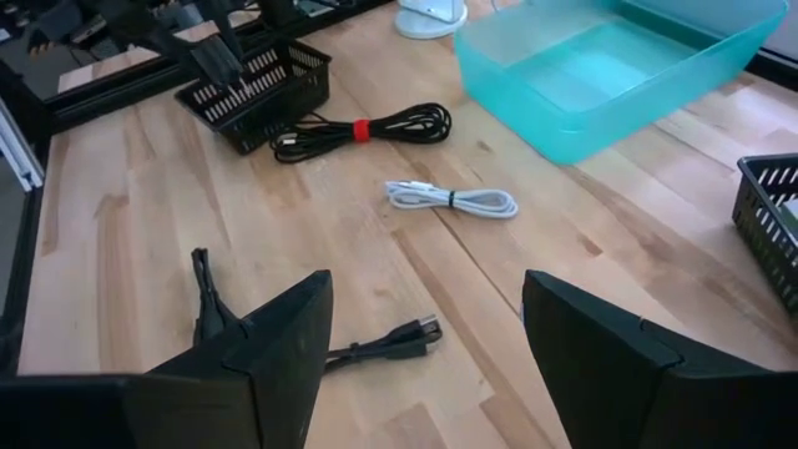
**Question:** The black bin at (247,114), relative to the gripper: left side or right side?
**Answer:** Left

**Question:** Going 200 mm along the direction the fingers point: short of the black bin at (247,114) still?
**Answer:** Yep

